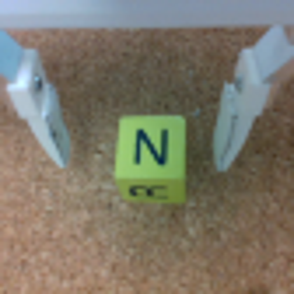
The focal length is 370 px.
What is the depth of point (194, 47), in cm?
25.6
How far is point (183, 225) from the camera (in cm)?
19.6
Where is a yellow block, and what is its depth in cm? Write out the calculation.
Pixel: (152, 166)
Edge pixels: (117, 159), (183, 159)
Apparent span = 183 - 117 = 66 px
True span ≈ 3.2 cm
Distance from the camera = focal length · true span / apparent span = 370 · 3.2 / 66 = 17.9 cm
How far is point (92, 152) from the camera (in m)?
0.22
